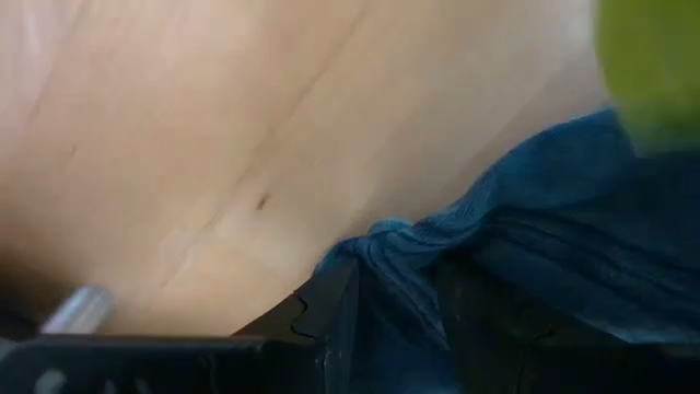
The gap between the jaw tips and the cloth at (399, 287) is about 10 mm.
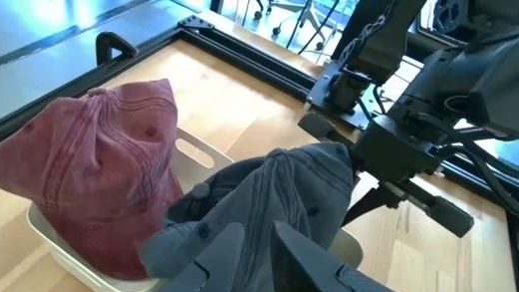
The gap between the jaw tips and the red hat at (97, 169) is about 197 mm.
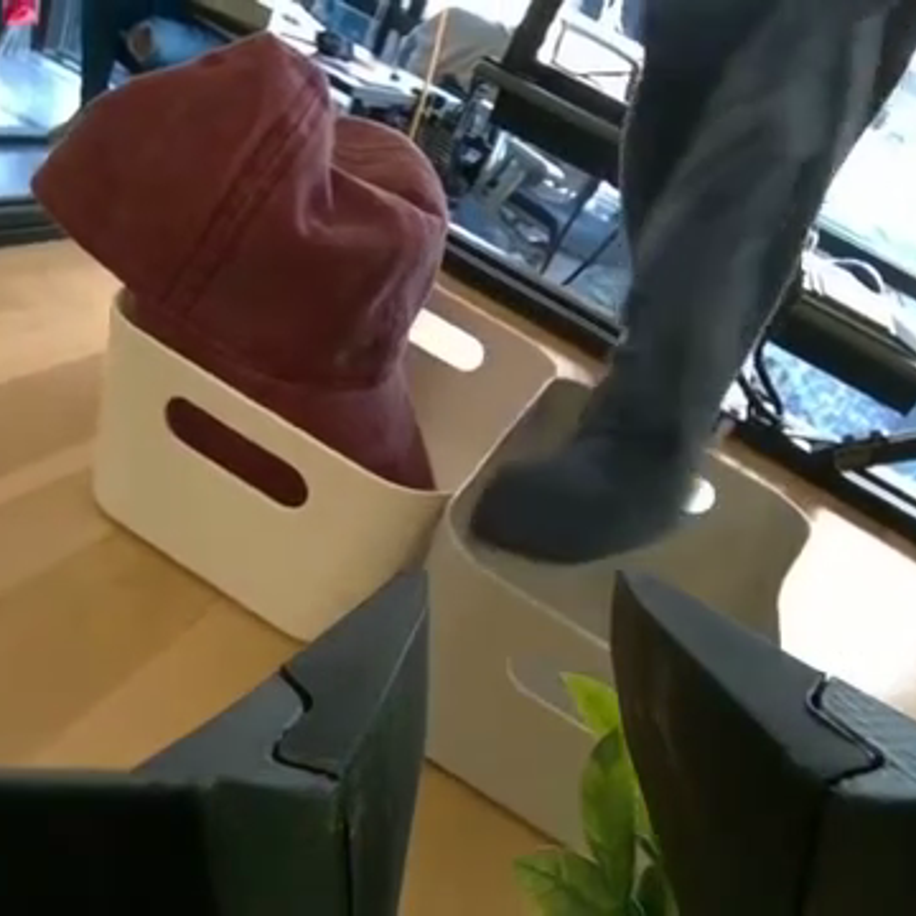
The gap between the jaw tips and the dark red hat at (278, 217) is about 202 mm.
